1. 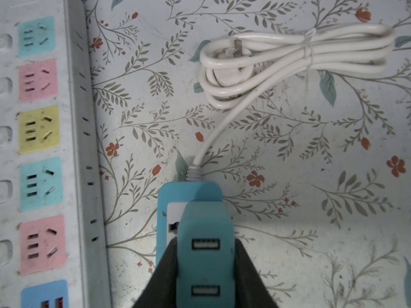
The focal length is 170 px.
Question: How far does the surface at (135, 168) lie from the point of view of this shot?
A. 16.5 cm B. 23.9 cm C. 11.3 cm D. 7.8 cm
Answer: A

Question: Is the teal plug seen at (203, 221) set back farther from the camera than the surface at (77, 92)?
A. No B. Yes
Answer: A

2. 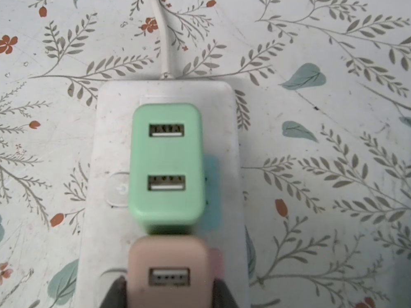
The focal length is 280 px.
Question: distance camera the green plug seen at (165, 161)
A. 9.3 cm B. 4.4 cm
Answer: A

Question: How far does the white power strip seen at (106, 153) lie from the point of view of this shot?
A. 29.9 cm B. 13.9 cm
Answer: B

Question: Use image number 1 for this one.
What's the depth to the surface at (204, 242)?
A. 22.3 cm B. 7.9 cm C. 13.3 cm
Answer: B

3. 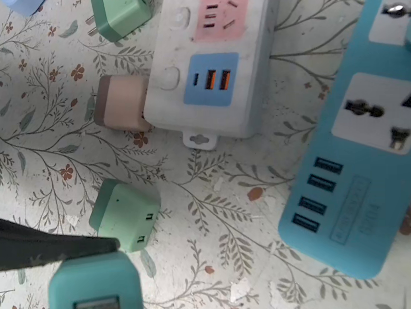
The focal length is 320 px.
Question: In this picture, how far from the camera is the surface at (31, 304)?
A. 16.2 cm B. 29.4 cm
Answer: B

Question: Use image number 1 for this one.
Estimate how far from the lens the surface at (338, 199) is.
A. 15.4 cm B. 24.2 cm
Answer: A

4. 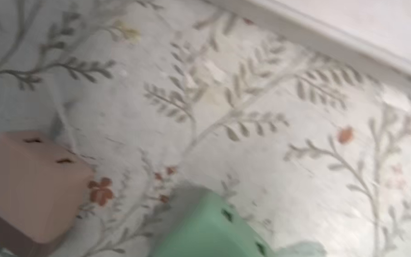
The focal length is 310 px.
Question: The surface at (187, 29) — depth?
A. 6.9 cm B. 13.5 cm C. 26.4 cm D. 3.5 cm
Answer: B

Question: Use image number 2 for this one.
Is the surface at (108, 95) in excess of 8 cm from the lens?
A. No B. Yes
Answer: B

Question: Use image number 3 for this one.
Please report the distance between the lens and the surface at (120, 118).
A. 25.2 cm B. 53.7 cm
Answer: A

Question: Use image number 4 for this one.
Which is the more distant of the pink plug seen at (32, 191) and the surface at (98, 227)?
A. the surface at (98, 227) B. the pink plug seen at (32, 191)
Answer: A

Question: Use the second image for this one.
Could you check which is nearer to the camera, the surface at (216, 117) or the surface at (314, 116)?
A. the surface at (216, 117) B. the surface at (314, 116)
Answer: A

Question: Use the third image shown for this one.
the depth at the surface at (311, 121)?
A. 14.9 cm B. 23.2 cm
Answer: B

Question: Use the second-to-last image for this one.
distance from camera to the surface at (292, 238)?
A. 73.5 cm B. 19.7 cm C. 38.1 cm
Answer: B

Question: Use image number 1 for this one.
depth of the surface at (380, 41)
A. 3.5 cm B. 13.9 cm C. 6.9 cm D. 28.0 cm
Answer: B

